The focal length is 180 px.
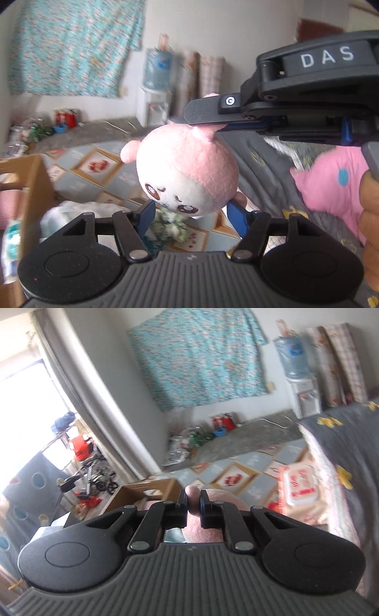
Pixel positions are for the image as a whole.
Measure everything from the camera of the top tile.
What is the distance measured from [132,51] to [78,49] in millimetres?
540

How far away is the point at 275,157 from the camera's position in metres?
0.591

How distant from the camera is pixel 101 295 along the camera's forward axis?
0.122 ft

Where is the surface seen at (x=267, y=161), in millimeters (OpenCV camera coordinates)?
(259, -3, 558)

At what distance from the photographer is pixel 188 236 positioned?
353mm

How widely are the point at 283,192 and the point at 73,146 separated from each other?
1.487 metres

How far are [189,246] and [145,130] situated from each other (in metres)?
1.424

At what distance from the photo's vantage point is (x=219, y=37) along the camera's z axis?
160.7cm

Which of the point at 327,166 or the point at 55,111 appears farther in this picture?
the point at 55,111

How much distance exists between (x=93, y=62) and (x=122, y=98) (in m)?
0.502

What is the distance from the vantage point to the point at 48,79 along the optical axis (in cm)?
111.2

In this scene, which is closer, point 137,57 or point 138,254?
point 138,254

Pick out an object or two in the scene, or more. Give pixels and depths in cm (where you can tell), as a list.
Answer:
- patterned cloth (95, 166): 45.9 cm
- plush toy (187, 171): 12.1 cm
- open cardboard box (33, 180)

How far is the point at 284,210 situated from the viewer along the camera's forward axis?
0.394 m

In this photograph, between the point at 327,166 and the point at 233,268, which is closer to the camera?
the point at 233,268

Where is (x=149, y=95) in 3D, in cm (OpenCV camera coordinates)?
(-37.3, -60.3, 151.5)

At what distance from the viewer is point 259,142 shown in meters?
0.652

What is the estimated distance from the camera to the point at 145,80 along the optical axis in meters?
1.485
